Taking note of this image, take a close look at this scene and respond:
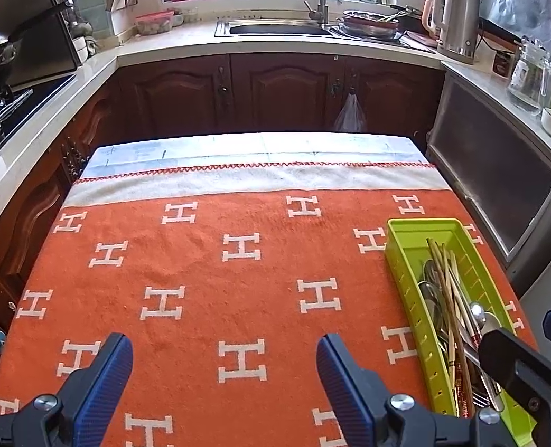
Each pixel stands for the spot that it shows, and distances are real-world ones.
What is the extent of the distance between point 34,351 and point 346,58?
3.551 feet

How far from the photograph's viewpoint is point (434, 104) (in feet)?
3.50

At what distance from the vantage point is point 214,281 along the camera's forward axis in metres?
0.36

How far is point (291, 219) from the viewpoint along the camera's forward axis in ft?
1.46

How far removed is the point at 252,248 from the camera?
0.40 meters

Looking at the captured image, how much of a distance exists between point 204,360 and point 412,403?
0.846 ft

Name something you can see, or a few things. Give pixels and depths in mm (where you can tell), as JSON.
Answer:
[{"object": "kettle", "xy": [455, 22], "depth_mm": 923}, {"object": "grey cabinet", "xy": [514, 191]}]

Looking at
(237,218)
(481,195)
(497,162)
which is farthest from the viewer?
(481,195)

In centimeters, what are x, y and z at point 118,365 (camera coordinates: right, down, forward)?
(-5.1, 4.7, 9.0)

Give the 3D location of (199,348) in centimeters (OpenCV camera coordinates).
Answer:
(-7.4, 12.5, 30.1)

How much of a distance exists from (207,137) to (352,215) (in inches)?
12.82

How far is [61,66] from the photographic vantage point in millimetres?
730

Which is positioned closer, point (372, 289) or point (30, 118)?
point (372, 289)

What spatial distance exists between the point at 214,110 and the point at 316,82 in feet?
1.14

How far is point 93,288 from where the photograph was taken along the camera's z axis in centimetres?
34.1

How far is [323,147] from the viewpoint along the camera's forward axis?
597 mm

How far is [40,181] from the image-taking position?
1.577 feet

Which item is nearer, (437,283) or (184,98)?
(437,283)
